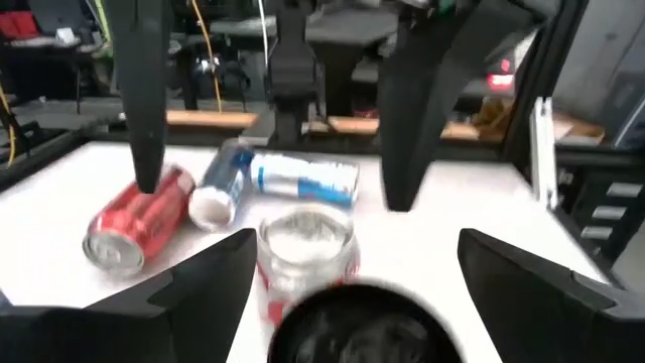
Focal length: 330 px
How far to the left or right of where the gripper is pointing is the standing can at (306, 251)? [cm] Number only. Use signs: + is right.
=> -2.0
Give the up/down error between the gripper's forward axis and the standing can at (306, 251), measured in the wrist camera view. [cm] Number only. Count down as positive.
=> 3.8
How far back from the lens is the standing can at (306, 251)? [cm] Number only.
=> 17.6
